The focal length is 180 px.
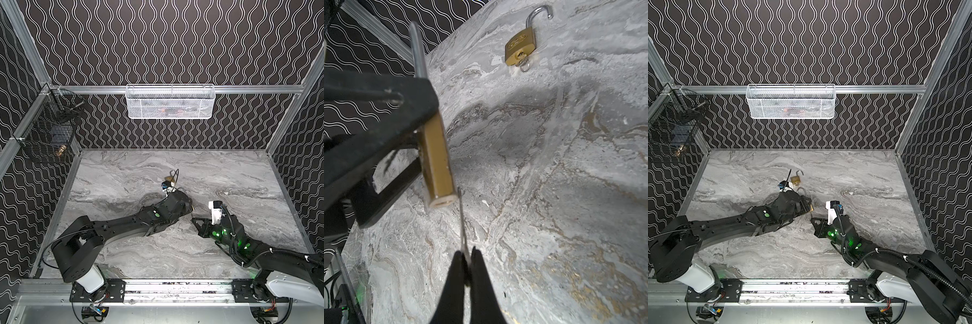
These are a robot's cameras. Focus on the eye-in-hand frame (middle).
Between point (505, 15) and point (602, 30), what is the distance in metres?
0.231

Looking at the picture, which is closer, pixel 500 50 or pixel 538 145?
pixel 538 145

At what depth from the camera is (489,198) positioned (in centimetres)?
23.3

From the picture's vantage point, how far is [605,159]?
169 mm

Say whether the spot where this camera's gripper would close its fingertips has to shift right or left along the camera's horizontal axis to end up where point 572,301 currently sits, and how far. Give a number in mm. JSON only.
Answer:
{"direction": "right", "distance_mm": 76}

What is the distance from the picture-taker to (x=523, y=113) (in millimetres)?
247

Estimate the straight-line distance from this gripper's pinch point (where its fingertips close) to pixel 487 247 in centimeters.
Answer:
12.4

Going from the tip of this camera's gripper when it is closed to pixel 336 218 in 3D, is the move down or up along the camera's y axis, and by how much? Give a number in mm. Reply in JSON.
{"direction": "up", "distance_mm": 18}

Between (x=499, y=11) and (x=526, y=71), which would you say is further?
(x=499, y=11)

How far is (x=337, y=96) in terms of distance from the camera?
0.231 ft

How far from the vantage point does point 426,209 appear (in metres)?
0.313

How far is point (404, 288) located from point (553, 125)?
1.016 ft

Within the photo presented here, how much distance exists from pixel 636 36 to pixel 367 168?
256mm

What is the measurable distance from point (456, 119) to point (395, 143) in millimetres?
291

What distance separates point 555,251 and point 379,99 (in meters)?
0.172

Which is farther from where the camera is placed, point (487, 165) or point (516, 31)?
point (516, 31)

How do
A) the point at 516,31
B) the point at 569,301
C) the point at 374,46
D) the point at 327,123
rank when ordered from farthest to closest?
the point at 374,46
the point at 327,123
the point at 516,31
the point at 569,301

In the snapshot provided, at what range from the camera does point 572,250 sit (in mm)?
160

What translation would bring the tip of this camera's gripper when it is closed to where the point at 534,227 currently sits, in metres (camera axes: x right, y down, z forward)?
(0.058, 0.012, 0.091)

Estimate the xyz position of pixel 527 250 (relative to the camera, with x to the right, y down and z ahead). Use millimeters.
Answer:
(39, 80, 182)

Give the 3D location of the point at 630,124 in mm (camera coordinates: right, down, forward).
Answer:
(121, -30, 166)

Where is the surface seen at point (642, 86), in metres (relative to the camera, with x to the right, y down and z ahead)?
(0.134, -0.062, 0.171)

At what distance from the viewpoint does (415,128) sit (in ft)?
0.252

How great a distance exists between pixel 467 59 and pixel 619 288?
1.434 ft

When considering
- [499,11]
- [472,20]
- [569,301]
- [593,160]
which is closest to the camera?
[569,301]

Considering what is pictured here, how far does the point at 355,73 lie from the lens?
7.1cm

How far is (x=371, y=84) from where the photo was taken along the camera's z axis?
0.072 m
